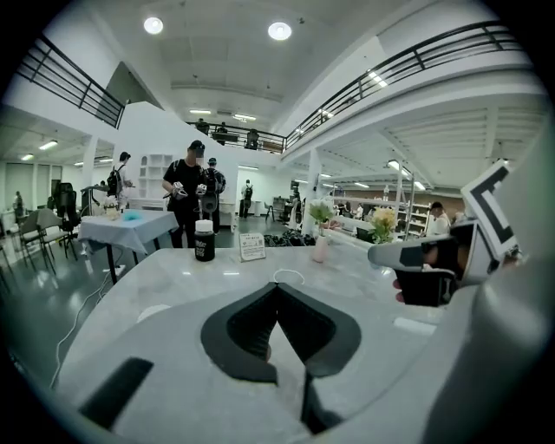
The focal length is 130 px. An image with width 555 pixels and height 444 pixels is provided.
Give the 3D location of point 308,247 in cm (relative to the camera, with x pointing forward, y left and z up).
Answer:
(76.3, -18.6, -17.6)

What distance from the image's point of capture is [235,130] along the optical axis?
463.8 cm

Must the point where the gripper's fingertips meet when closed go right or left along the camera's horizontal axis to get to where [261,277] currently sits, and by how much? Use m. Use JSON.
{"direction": "left", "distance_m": 0.063}

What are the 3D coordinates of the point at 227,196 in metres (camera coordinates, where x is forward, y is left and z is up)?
(3.312, 1.308, 0.578)

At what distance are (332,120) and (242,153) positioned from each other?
3.396m

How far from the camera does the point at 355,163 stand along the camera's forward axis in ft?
12.971

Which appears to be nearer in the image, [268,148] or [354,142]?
[354,142]

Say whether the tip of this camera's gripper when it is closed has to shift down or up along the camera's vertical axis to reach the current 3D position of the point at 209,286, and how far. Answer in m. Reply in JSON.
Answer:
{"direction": "down", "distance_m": 0.151}

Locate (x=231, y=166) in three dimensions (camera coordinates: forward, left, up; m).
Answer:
(3.306, 1.248, 1.416)

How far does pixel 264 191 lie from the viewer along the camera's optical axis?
548.5 centimetres

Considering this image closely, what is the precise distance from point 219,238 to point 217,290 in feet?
8.855

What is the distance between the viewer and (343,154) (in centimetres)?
359.6

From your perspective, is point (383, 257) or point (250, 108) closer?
point (383, 257)

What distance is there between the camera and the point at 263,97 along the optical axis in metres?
4.473

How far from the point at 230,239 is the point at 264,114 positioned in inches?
214.89

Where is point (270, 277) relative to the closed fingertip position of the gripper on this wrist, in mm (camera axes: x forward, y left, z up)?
(328, 33, -154)

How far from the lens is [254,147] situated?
4.826 metres

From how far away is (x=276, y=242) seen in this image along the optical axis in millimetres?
2526

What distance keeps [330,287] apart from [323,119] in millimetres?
4056

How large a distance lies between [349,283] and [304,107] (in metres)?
5.729

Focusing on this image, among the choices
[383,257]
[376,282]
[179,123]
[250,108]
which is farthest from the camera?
[250,108]

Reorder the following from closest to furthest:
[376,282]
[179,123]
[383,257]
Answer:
[383,257]
[376,282]
[179,123]

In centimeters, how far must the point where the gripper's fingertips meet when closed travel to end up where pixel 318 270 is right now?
45.8

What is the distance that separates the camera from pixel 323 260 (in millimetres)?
583

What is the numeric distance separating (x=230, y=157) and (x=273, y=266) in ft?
11.666

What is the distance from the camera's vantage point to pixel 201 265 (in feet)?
1.438

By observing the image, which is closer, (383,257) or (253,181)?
(383,257)
